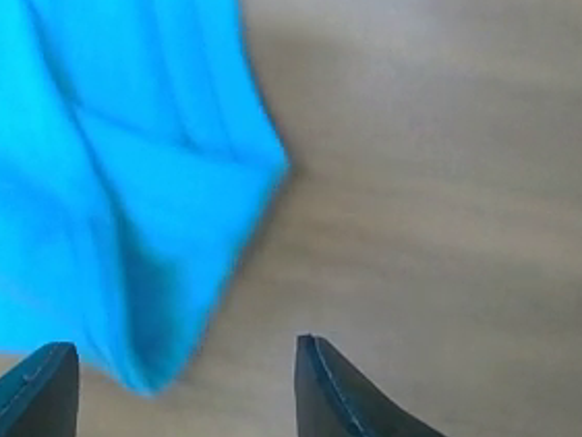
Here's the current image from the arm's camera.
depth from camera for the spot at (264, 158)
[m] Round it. 0.23
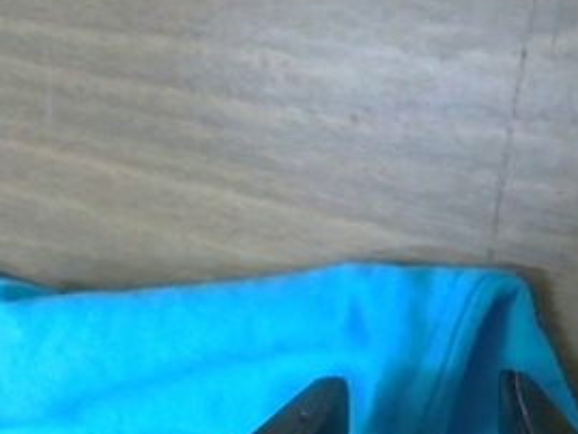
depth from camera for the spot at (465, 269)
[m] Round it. 0.16
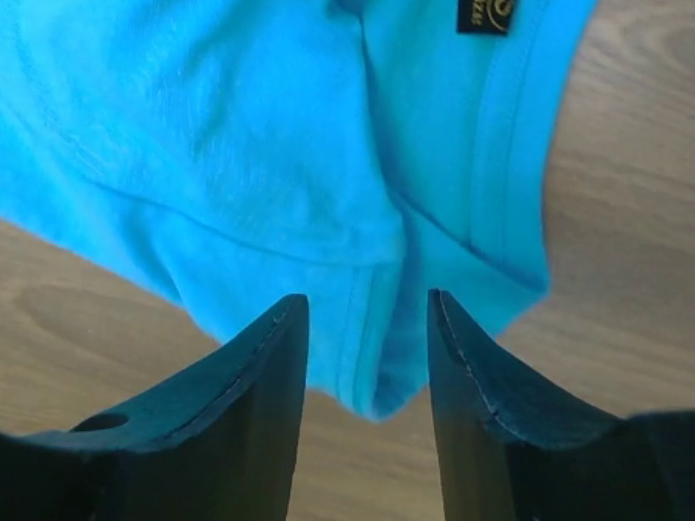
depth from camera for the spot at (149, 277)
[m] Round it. 0.21
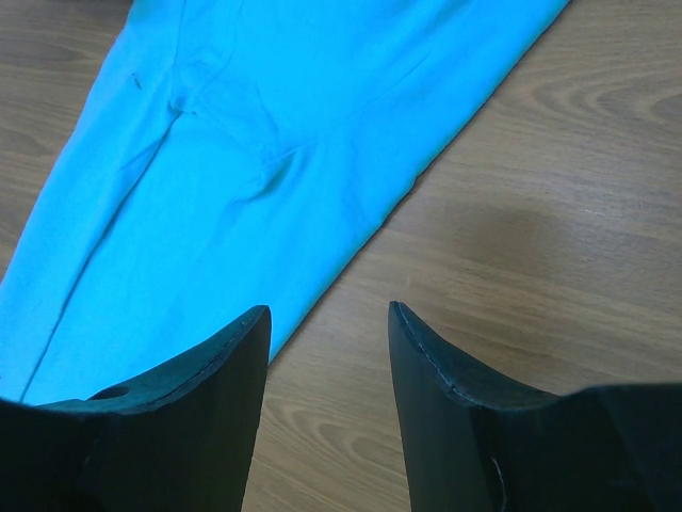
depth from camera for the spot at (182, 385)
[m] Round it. 0.08
